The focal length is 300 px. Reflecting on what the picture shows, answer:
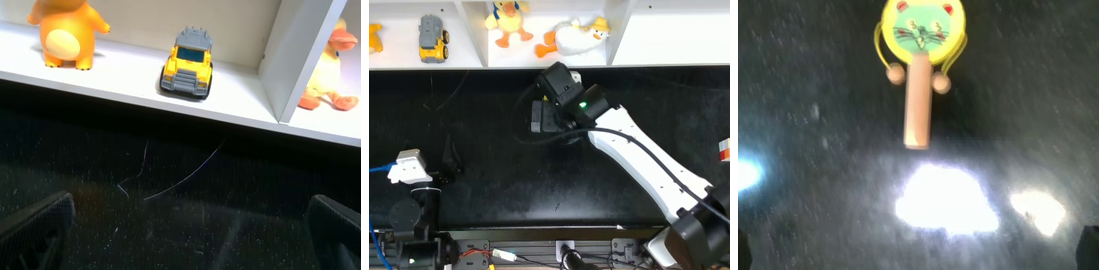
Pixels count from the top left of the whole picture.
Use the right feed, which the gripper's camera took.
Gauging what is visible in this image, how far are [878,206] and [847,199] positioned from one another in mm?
23

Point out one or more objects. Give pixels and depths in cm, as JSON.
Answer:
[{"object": "rattle drum", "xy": [919, 49], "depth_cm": 17.7}]

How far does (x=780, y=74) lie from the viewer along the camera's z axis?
0.202 m

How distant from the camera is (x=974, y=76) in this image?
7.48 inches

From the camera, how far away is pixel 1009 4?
183 mm

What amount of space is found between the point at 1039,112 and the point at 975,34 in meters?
0.062

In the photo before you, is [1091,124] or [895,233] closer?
[1091,124]

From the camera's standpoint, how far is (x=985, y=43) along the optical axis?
0.187 m

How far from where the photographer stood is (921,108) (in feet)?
0.590

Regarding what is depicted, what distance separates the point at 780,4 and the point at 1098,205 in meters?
0.245

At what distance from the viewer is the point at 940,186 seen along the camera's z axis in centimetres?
20.1

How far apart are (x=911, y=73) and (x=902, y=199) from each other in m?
0.086

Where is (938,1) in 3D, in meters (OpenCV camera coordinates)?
(0.011, -0.077, 0.174)

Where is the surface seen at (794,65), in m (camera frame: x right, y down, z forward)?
(-0.086, -0.049, 0.200)

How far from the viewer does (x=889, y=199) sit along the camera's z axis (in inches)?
8.10

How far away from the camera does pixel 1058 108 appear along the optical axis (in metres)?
0.188
